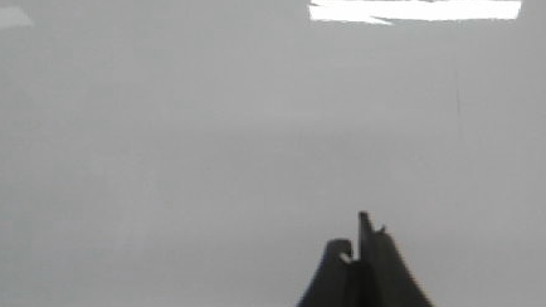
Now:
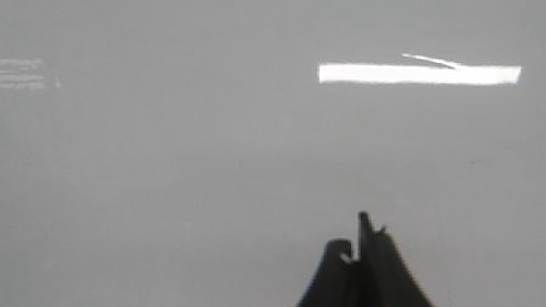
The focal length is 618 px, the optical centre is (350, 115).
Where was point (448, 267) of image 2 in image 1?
[457, 59]
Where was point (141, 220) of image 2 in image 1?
[77, 6]
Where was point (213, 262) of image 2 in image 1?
[168, 57]
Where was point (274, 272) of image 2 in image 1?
[244, 69]
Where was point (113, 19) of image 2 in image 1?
out of view
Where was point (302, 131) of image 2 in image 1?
out of view
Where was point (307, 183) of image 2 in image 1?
out of view
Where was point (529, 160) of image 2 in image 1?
out of view
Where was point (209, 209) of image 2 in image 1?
out of view
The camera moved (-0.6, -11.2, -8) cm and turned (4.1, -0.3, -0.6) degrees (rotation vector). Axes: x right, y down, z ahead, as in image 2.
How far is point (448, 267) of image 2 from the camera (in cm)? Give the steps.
Same point in image 1: (457, 59)
Lens distortion: small
With the camera's turn undone = (457, 59) rotated by (-4.1, 0.3, 0.6) degrees = (460, 104)
Disparity in y = 104 - 267 = -163 px
Pixels from centre = 104 - 115 = -11 px
Depth = (focal length * move down - pixels from centre * move ahead) / disparity = (618 * (-11.2) - (-11) * (-8)) / (-163) = (-6921.6 - 88) / (-163) = -7009.6 / (-163) = 43.0 cm
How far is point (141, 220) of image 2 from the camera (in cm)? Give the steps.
Same point in image 1: (77, 6)
Lens distortion: small
With the camera's turn undone = (77, 6) rotated by (-4.1, 0.3, 0.6) degrees = (85, 49)
Disparity in y = 49 - 220 = -171 px
Pixels from centre = 49 - 115 = -66 px
Depth = (focal length * move down - pixels from centre * move ahead) / disparity = (618 * (-11.2) - (-66) * (-8)) / (-171) = (-6921.6 - 528) / (-171) = -7449.6 / (-171) = 43.6 cm
